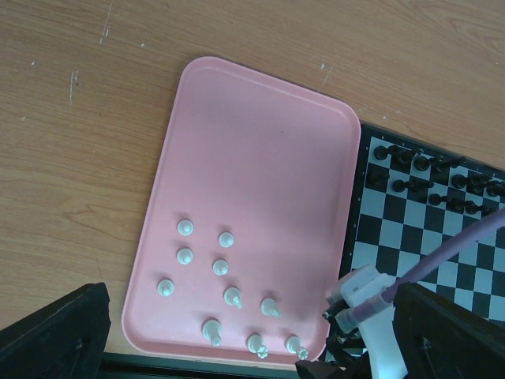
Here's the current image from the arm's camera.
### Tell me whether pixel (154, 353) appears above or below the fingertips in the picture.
below

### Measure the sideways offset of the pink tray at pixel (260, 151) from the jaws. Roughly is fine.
right: 1cm

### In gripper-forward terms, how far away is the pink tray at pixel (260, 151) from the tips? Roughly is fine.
26cm

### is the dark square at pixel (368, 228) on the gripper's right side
yes

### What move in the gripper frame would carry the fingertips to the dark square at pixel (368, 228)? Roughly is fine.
right: 14cm, down: 12cm, forward: 24cm

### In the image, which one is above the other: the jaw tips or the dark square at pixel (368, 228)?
the dark square at pixel (368, 228)

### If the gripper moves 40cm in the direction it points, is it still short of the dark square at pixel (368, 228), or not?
no

